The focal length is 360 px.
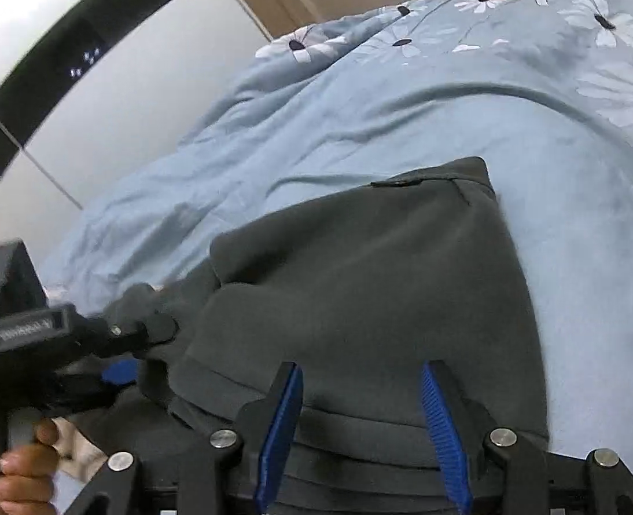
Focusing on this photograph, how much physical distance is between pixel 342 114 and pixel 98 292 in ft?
1.63

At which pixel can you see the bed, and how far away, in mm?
(613,321), 109 mm

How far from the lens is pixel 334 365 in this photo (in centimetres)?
13.3

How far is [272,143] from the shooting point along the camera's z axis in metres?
0.60

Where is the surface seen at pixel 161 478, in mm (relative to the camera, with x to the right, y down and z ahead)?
(-38, 50, 66)

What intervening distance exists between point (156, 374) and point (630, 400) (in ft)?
0.77

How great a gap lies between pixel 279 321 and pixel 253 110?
0.67 m

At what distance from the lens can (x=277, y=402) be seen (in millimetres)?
92

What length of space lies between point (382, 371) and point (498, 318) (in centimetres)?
4.9

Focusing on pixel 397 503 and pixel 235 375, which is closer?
pixel 397 503

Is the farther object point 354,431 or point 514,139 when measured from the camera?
point 514,139

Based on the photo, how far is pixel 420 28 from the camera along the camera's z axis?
624mm

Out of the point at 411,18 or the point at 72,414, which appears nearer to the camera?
the point at 72,414

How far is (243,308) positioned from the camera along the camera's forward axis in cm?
16.3

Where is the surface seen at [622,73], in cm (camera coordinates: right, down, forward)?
(31.0, -20.2, 23.2)

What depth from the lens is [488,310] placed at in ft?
0.40

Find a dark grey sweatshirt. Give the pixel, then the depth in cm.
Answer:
(376, 287), 13.9 cm

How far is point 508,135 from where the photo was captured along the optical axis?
206 mm

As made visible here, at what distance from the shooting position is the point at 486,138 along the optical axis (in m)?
0.22
